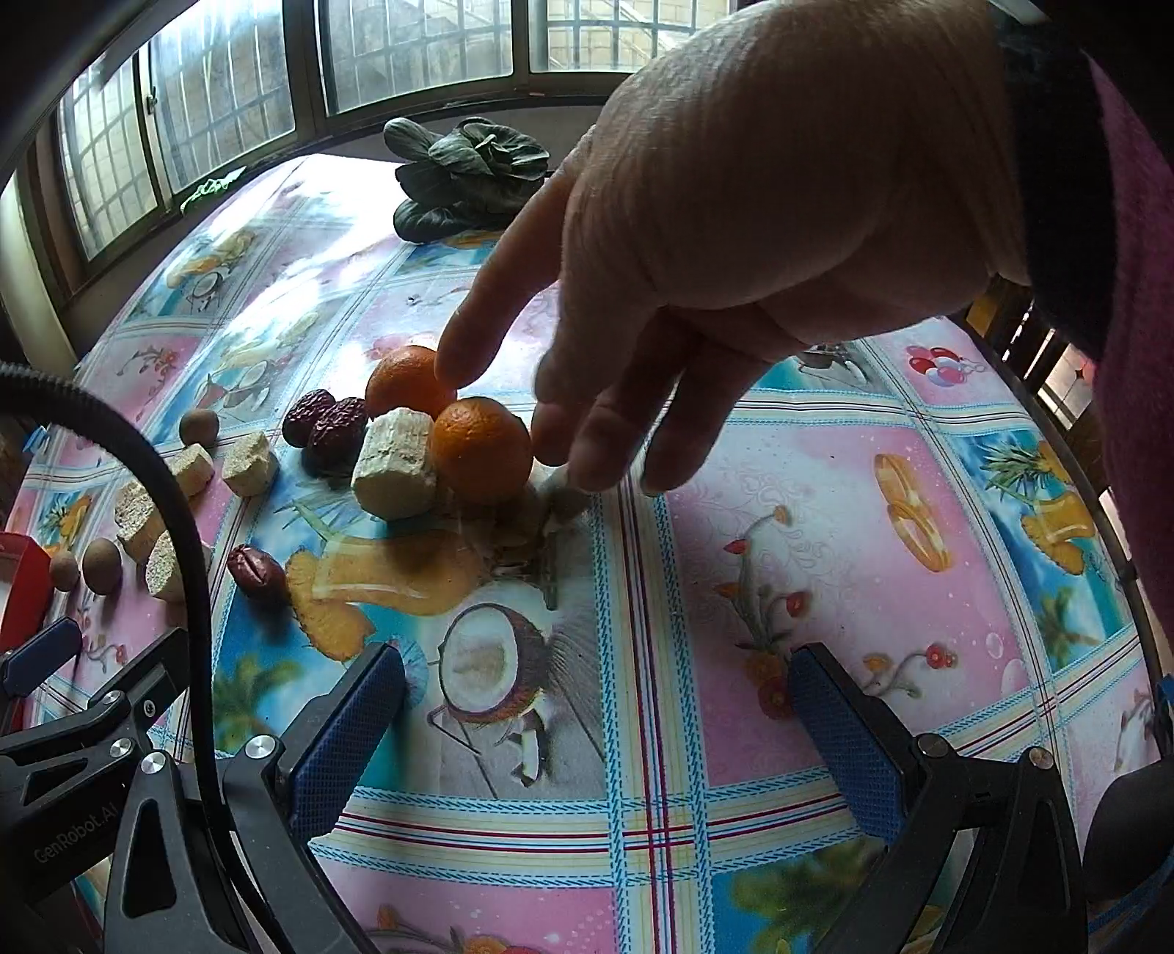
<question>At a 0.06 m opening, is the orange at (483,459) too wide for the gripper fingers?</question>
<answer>No</answer>
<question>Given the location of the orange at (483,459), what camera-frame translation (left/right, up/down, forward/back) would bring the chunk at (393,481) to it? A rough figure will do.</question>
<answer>0.03 m right, then 0.01 m up, then 0.00 m back</answer>
